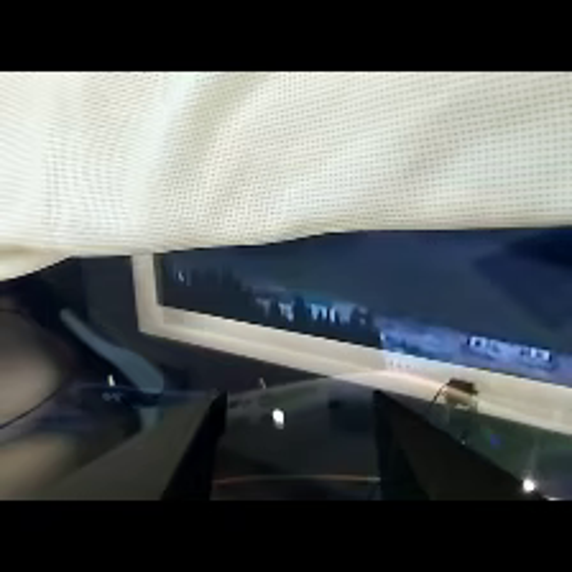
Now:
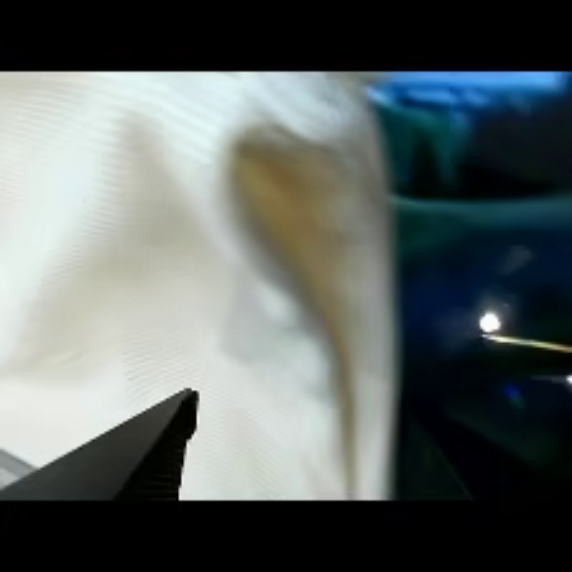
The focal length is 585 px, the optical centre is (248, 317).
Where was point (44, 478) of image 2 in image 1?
on the gripper
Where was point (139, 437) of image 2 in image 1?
on the gripper
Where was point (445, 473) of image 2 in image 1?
on the gripper
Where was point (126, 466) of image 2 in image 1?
on the gripper
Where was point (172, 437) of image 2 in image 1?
on the gripper
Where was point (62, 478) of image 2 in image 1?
on the gripper
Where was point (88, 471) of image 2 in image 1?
on the gripper
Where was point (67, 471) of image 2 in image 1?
on the gripper
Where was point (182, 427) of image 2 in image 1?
on the gripper
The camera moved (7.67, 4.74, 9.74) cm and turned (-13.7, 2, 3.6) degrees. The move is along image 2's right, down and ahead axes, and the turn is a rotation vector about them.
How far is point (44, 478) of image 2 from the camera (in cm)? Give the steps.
Match in image 1: it moves with the camera, so can't triangulate
Depth: about 11.0 cm
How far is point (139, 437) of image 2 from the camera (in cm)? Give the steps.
Match in image 1: it moves with the camera, so can't triangulate
Depth: about 13.0 cm
